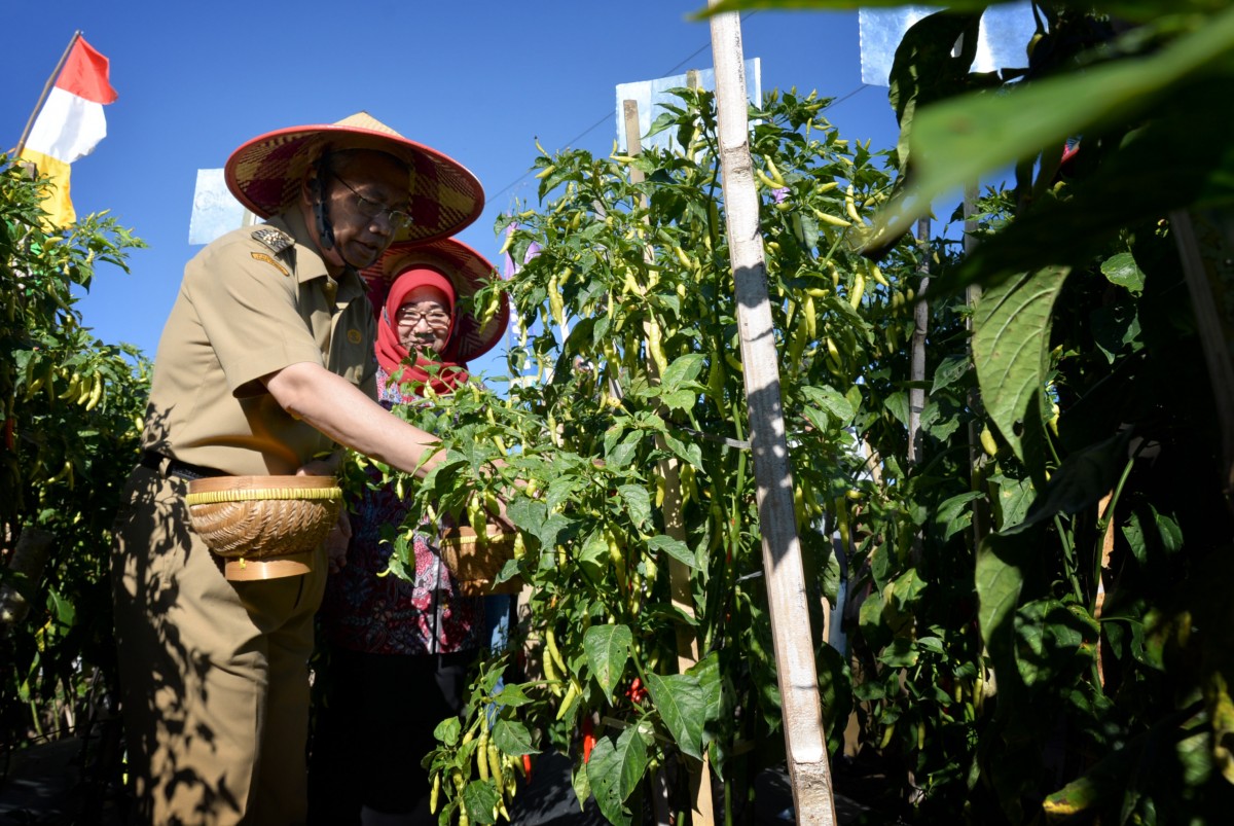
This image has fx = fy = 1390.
(1) Along whichever side is longest, how long is the eyeglasses at pixel x=377, y=209?
A. 0.6 feet
B. 0.4 feet
Solution: A. 0.6 feet
(2) Along whichever side is longest, how long is the straw hat at pixel x=304, y=145?
A. 0.8 feet
B. 1.2 feet
C. 1.7 feet
D. 0.6 feet
Solution: C. 1.7 feet
(3) Along whichever side is longest, how long is the woven bamboo basket at pixel x=264, y=522?
A. 0.8 feet
B. 0.1 feet
C. 0.4 feet
D. 0.2 feet
Solution: A. 0.8 feet
(4) Which has the lower depth value, the woven bamboo basket at pixel x=264, y=522 or the eyeglasses at pixel x=377, y=209?
A. the woven bamboo basket
B. the eyeglasses
Solution: A. the woven bamboo basket
(5) Depth of the straw hat at pixel x=304, y=145 from the viewer?
A. 33.2 feet
B. 17.3 feet
C. 9.1 feet
Solution: C. 9.1 feet
(6) I need to know which is nearer the camera, the khaki trousers or the batik shirt at pixel x=389, y=594.
A. the khaki trousers
B. the batik shirt
Solution: A. the khaki trousers
